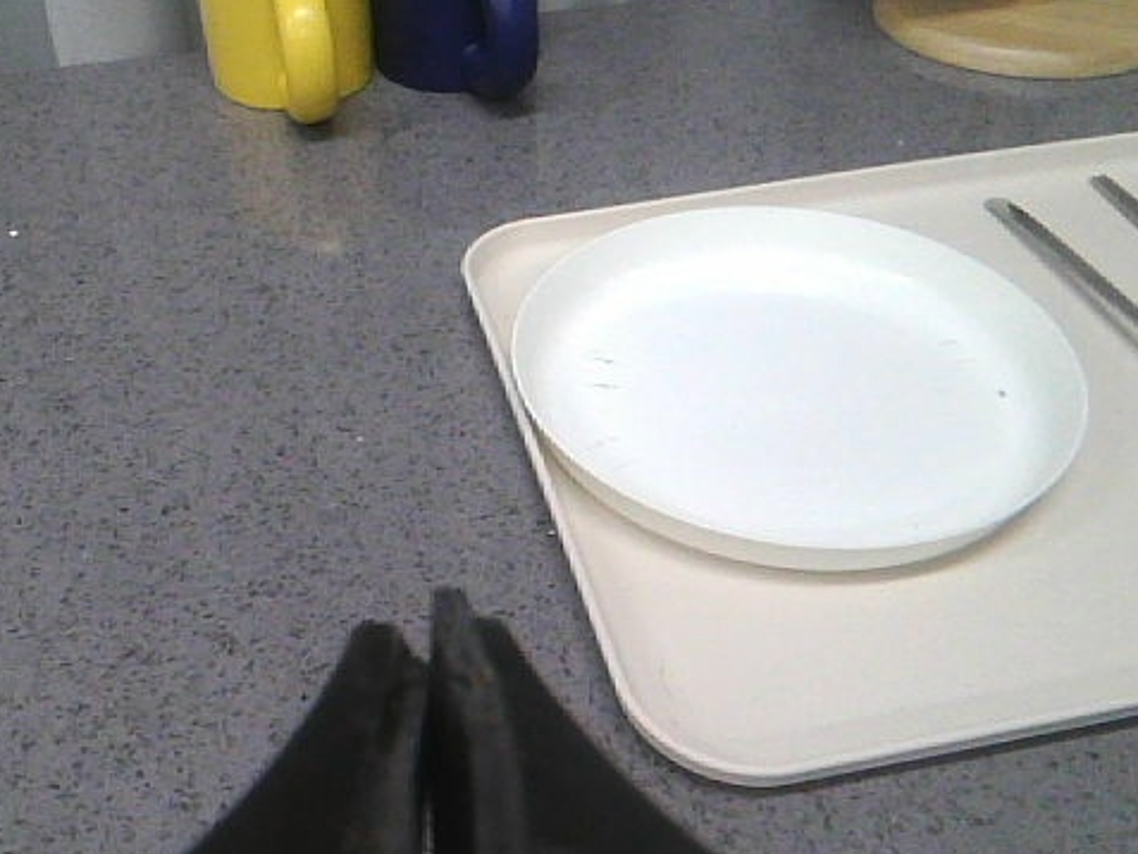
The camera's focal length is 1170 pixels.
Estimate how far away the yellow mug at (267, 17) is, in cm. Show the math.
Real size ≈ 8.2 cm
Opposite edges: (204, 23), (368, 9)
Apparent size = √((368 − 204)² + (23 − 9)²) = 165 px
Depth = focal length × real size / apparent size = 1170 × 8.2 / 165 = 58.1 cm
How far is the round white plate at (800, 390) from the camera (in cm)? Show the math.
Real size ≈ 18.3 cm
Opposite edges: (515, 338), (1081, 438)
Apparent size = √((1081 − 515)² + (438 − 338)²) = 575 px
Depth = focal length × real size / apparent size = 1170 × 18.3 / 575 = 37.2 cm
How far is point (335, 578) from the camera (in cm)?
35.6
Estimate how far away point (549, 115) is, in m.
0.580
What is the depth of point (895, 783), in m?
0.295
